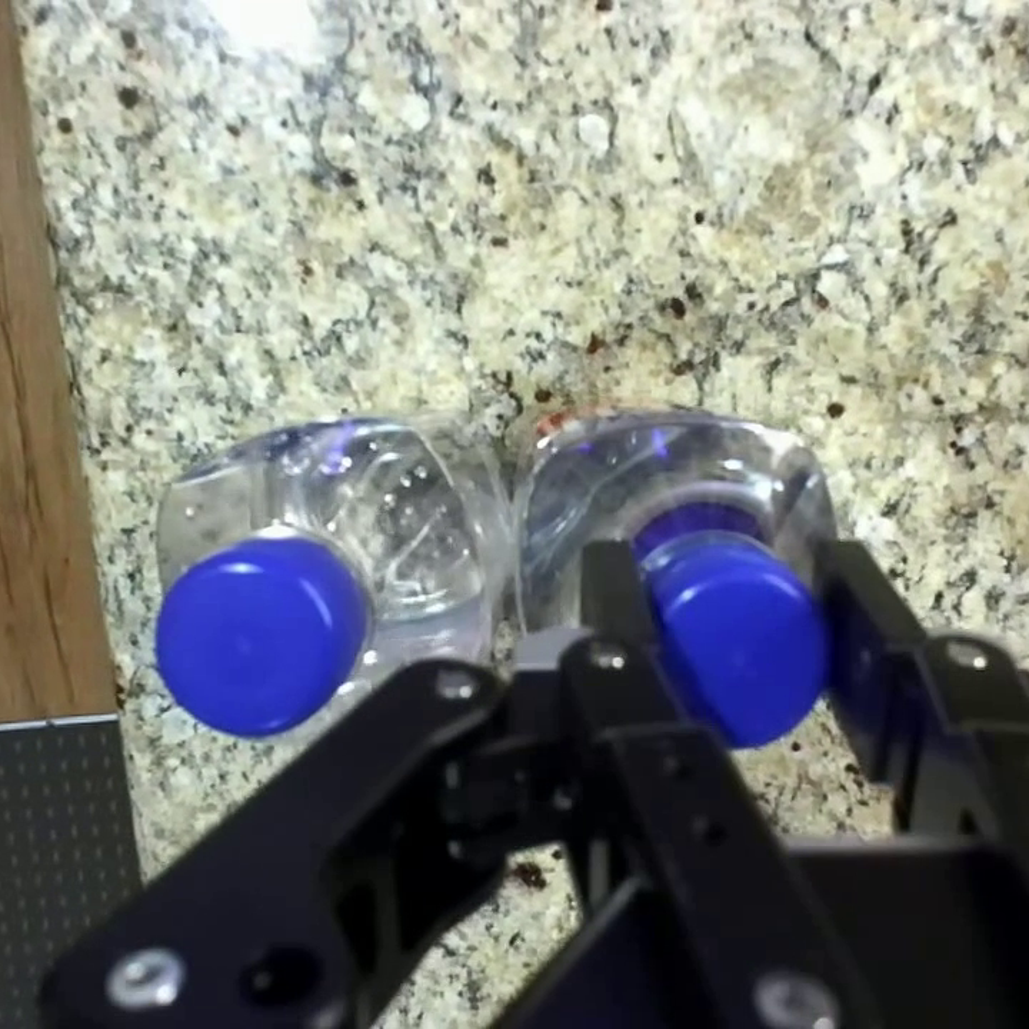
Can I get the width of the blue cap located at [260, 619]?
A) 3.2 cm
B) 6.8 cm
A) 3.2 cm

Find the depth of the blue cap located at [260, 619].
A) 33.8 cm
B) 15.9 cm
B) 15.9 cm

